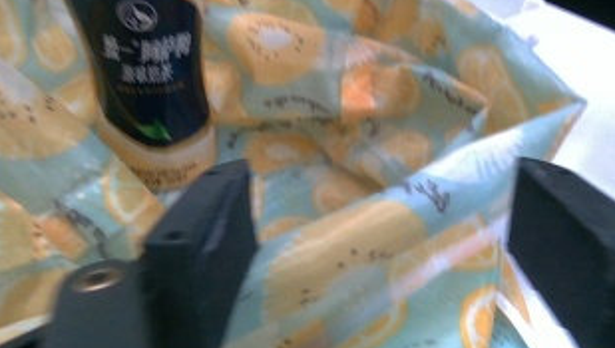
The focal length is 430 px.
Estimate the camera's range to the point at (534, 263). (Unit: m) Roughly is fine. Use a full sentence.
=> Seen from the camera, the point at (534, 263) lies at a depth of 0.09m.
Is the distance from the camera to the point at (600, 150) greater than the distance to the point at (333, 54)? Write 1 for yes and 0 for no.
=> 1
I want the one farther from the camera, the point at (598, 257) or the point at (604, 187). Use a full sentence.
=> In this photo, of the point at (598, 257) and the point at (604, 187), the more distant one is the point at (604, 187).
Can you measure the point at (333, 54) to the point at (598, 257), in m? Roughly is fine. Use a full sentence.
=> Measured point to point, the point at (333, 54) and the point at (598, 257) are 0.18m apart.
